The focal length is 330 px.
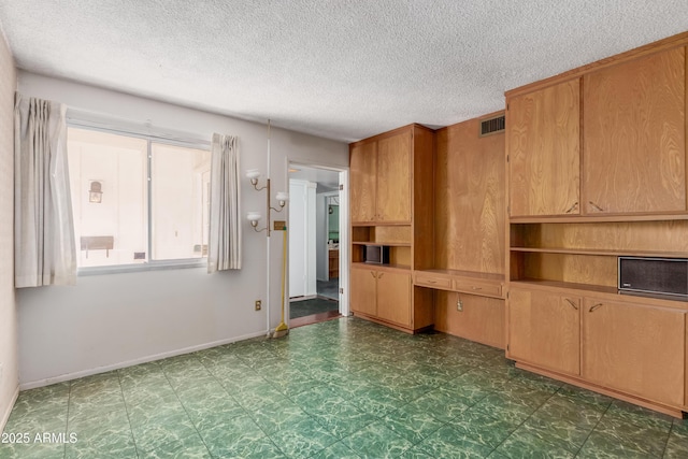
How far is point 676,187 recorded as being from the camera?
87.4 inches

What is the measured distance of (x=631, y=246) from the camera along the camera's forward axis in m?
2.70

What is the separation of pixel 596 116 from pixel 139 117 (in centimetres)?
395

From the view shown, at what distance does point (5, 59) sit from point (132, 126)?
974 mm

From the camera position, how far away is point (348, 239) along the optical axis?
16.2ft

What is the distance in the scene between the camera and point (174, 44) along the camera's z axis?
2275mm

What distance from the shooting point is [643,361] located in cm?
233

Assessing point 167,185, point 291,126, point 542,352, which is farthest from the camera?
point 291,126

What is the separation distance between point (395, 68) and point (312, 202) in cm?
393

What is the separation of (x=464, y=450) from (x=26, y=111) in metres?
3.88

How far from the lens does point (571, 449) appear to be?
1.92 metres

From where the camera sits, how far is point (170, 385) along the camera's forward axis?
276cm

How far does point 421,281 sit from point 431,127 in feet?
6.27

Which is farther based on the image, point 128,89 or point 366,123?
point 366,123

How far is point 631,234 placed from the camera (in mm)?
2691

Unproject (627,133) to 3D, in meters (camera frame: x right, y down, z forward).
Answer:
(2.07, -0.70, 2.43)

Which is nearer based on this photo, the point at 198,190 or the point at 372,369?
the point at 372,369

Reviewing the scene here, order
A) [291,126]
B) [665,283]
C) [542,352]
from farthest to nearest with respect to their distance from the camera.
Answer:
1. [291,126]
2. [542,352]
3. [665,283]

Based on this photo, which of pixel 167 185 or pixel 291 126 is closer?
pixel 167 185

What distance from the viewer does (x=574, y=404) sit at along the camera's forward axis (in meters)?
2.41

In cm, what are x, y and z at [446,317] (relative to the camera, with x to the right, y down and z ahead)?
(128, 110, 414)

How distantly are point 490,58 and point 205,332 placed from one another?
3681 mm

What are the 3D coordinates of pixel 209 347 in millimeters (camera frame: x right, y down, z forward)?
(-1456, 1276, 3598)
